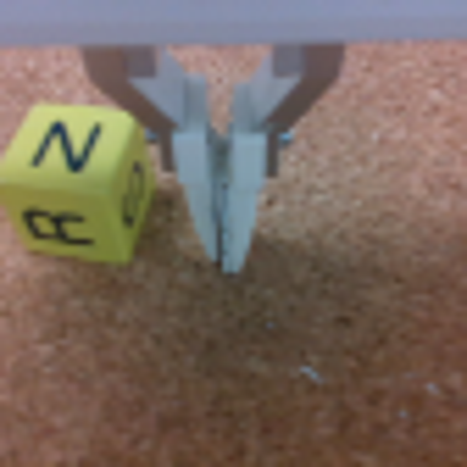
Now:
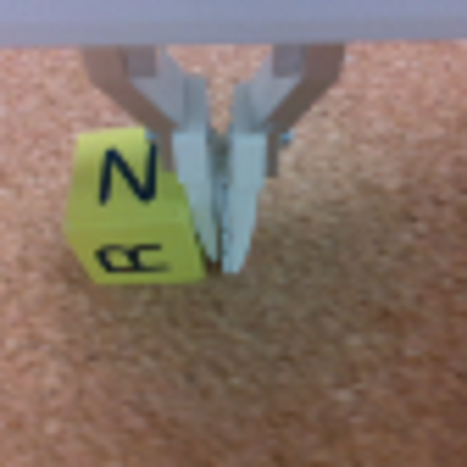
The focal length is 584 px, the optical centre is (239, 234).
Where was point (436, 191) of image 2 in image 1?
hidden
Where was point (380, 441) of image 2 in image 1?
[63, 390]
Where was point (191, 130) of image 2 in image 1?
moved
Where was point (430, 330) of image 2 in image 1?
[148, 300]
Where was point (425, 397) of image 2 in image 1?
[119, 355]
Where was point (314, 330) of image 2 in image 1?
[44, 292]
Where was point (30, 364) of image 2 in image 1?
out of view
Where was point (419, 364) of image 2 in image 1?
[126, 327]
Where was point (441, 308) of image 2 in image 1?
[165, 282]
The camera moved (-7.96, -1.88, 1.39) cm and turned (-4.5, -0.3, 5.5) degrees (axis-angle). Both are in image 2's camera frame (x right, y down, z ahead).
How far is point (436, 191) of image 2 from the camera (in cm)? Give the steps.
Same point in image 1: hidden, so can't triangulate
Depth by eye ~ 19.2 cm
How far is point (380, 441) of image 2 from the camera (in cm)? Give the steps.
Same point in image 1: (63, 390)
Lens distortion: small
Without the rotation = (63, 390) rotated by (4.5, 0.3, -5.5) degrees = (83, 357)
Shift in x = 83 - 380 = -297 px
Pixels from centre = 83 - 239 = -156 px
Depth = (focal length * move right - pixels from centre * move ahead) / shift = (584 * (-7.96) - (-156) * 1.39) / (-297) = (-4648.64 - (-216.84)) / (-297) = -4431.8 / (-297) = 14.9 cm
